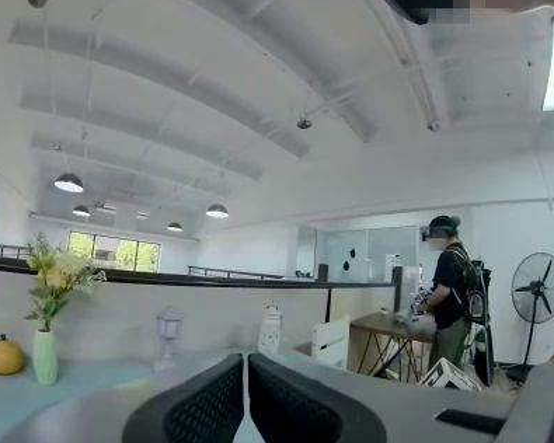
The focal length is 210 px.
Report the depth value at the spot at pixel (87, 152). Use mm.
3496 millimetres

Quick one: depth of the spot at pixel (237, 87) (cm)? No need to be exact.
302 centimetres

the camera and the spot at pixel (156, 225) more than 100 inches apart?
yep

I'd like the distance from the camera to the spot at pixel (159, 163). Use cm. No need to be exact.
463 centimetres

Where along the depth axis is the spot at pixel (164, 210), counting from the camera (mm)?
5261 millimetres

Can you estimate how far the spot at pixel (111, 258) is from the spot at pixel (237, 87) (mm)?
4616 millimetres

